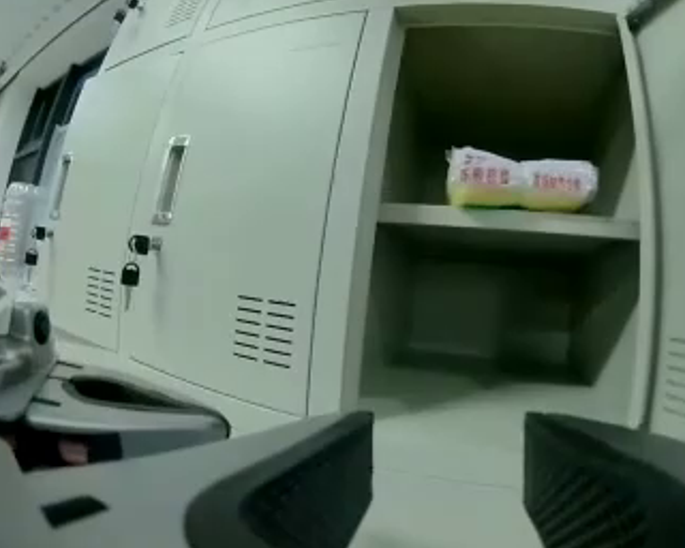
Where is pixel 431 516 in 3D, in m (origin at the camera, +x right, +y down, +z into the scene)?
(0.062, 0.209, 0.234)

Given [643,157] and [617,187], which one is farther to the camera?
[617,187]

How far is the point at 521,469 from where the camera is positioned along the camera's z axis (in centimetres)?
20.7

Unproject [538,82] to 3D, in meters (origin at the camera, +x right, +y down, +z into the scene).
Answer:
(0.251, -0.265, 0.338)

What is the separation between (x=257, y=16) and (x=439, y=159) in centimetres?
44.0

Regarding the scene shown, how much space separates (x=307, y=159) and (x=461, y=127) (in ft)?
1.247

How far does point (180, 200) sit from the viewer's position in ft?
1.221

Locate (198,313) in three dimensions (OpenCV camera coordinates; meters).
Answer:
(-0.152, 0.041, 0.346)

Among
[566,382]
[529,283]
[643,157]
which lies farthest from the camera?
[529,283]

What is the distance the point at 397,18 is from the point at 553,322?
0.586 meters

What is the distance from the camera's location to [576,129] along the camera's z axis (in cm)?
42.8

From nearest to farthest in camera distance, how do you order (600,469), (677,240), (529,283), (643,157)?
(600,469), (677,240), (643,157), (529,283)

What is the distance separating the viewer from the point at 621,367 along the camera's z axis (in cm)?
28.3

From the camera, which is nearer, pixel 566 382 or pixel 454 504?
pixel 454 504

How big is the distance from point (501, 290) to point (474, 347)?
13.3 cm

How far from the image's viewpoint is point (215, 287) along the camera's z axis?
0.338 metres

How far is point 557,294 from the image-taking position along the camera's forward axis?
21.35 inches

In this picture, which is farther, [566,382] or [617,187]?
[566,382]

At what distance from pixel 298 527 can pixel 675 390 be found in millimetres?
259

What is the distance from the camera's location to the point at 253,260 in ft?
1.049

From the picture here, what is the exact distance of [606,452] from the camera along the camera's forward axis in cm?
6.2

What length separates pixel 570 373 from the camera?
456mm

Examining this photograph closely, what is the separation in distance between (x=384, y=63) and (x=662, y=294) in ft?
1.089
